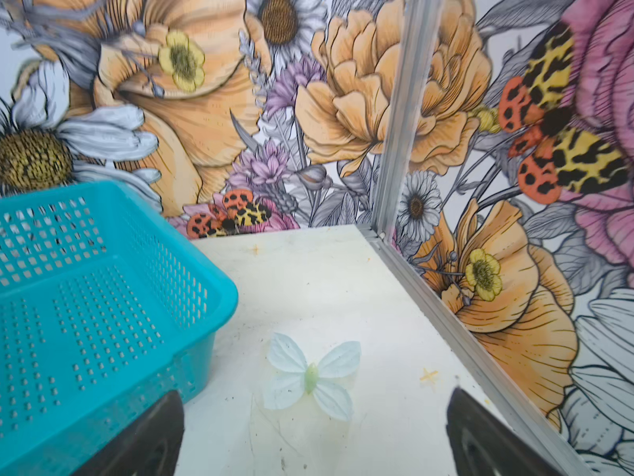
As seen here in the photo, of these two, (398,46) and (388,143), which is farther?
(388,143)

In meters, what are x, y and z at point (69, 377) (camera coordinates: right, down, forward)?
(-0.243, 0.128, 0.254)

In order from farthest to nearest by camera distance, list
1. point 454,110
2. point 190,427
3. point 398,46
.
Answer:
point 398,46, point 454,110, point 190,427

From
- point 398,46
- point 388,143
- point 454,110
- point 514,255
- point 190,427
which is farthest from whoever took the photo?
point 388,143

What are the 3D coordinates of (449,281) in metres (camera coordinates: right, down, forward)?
(0.215, 0.066, 0.430)

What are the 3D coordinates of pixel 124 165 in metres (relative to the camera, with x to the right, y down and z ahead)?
(-0.301, -0.105, 0.417)

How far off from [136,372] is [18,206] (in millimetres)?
340

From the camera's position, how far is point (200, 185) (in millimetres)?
462

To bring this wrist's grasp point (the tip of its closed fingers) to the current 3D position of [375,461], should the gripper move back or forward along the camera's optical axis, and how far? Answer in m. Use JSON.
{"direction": "forward", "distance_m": 0.121}

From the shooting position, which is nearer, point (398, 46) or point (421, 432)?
point (421, 432)

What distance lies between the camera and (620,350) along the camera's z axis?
23.5 cm

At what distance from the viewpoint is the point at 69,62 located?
1.139 feet

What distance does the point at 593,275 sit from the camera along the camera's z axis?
250mm

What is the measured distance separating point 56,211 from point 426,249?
22.21 inches

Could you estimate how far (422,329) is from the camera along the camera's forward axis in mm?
332

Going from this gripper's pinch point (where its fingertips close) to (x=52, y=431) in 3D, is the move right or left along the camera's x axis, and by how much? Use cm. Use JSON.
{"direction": "left", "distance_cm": 13.1}

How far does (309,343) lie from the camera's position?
0.305 metres

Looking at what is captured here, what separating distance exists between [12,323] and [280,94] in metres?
0.443

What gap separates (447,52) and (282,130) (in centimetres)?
26.6

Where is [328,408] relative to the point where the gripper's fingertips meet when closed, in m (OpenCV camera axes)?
(0.011, 0.096, 0.152)

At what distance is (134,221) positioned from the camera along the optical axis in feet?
1.125

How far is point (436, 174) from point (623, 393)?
1.028 ft

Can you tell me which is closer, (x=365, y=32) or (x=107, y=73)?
(x=107, y=73)

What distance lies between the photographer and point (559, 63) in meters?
0.264

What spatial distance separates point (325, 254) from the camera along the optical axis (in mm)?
451

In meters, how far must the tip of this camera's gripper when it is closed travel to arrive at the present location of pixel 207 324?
0.119

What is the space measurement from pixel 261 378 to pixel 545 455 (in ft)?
0.908
